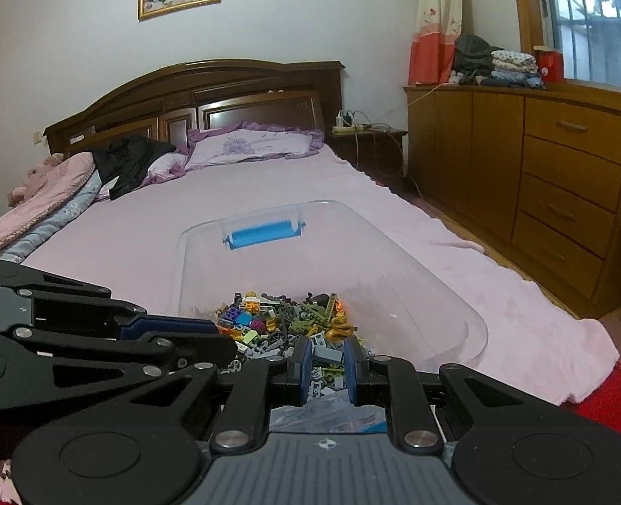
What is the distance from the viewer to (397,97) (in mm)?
2034

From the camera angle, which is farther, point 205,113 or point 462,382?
point 205,113

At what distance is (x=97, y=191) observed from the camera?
142.3 centimetres

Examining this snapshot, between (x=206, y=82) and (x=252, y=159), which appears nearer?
(x=252, y=159)

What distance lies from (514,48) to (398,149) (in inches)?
39.55

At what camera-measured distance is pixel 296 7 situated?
5.531 feet

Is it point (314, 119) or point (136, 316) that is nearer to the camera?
point (136, 316)

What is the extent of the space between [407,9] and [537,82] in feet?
3.754

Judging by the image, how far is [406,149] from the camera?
207.2 cm

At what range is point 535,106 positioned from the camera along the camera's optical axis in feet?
3.107

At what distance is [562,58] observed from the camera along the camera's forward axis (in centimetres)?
109.6

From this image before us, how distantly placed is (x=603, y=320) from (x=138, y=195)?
1.998 metres

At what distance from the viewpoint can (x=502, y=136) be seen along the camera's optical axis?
3.940 ft

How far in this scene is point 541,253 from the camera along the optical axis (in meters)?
1.107

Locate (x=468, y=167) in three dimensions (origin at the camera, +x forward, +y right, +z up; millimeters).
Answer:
(1520, 826, 460)

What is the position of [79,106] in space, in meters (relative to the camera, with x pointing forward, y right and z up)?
(1.671, -1.641, 1.048)

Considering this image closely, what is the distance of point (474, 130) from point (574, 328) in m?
1.393

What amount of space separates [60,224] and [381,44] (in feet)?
7.162

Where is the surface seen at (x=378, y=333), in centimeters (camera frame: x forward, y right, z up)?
(34.5, 7.6, -9.0)

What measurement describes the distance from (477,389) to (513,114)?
1451 mm

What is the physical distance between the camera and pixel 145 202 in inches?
43.23

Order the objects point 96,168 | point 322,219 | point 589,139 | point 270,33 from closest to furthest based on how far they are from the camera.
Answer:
point 322,219, point 589,139, point 96,168, point 270,33

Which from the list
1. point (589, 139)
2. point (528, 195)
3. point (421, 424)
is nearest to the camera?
point (421, 424)
